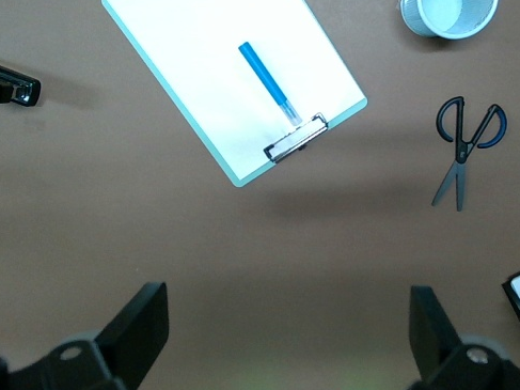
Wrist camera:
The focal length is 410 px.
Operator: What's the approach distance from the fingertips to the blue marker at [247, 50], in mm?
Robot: about 392 mm
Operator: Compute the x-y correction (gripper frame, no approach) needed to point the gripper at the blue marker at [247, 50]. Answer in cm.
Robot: left 8.0 cm, then up 13.9 cm
